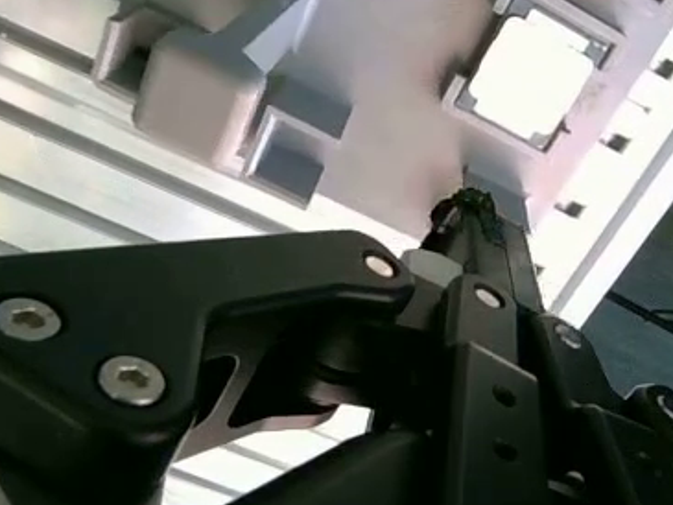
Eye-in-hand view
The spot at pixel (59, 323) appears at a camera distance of 8 cm.
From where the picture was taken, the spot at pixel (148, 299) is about 9 cm away.
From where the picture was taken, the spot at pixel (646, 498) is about 8 cm away.
